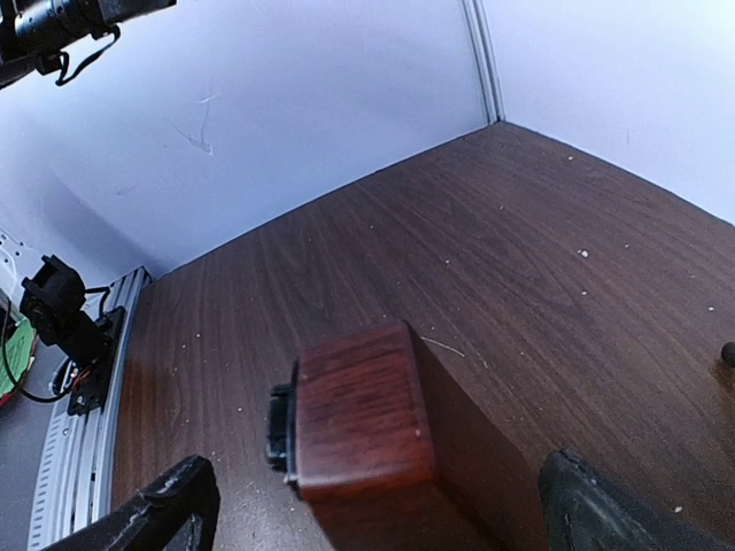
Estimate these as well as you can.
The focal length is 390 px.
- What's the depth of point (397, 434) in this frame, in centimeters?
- 6.1 cm.
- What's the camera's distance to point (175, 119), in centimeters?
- 52.4 cm.
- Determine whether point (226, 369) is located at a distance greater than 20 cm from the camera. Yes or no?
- Yes.
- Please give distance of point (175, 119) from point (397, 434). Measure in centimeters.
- 61.9 cm.
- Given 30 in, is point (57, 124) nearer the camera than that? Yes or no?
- Yes.
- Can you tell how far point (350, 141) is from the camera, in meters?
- 0.647 m.
